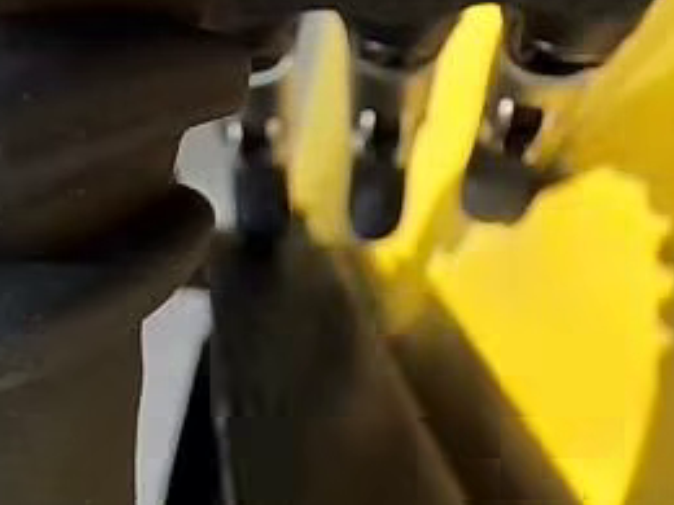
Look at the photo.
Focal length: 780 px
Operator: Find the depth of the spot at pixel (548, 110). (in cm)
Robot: 13.1 cm.
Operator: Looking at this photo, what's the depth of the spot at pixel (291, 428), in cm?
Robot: 13.4 cm.
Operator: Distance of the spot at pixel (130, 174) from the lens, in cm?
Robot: 6.3 cm.
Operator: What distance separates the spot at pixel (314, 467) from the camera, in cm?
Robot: 12.6 cm.
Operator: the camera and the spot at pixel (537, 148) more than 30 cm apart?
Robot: No.
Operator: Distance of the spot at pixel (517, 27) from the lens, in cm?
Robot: 11.4 cm.
